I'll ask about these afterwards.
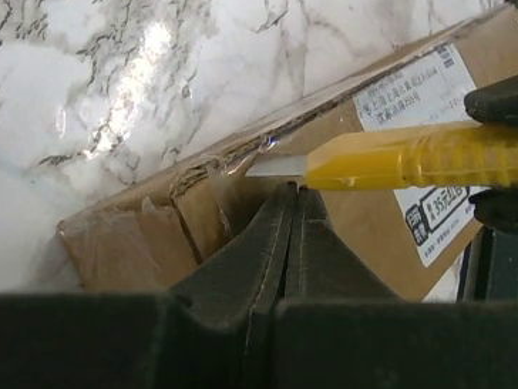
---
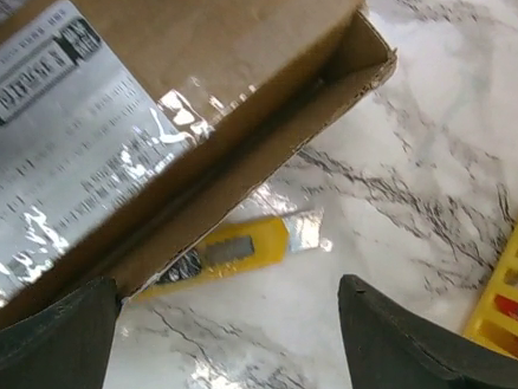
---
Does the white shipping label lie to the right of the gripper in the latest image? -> No.
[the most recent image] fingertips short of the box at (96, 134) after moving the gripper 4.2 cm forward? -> No.
